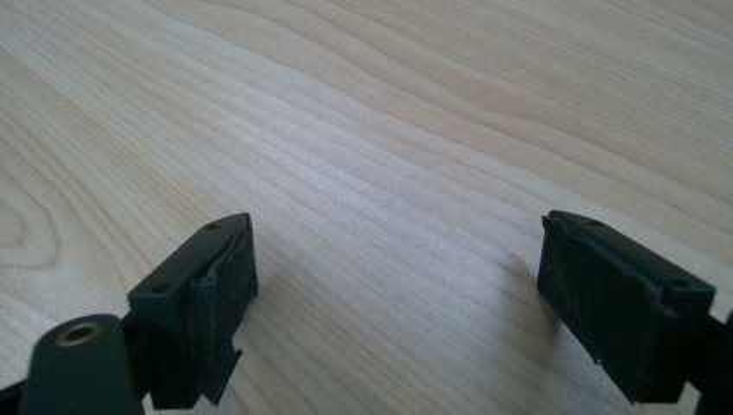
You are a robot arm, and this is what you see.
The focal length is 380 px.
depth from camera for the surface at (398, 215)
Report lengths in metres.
0.124

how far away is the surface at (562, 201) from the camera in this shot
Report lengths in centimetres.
12.5

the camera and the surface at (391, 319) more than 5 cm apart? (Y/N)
Y.

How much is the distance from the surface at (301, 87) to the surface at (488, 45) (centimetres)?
8.0

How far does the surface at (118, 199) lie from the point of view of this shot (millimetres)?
127

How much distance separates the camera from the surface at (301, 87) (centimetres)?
15.1

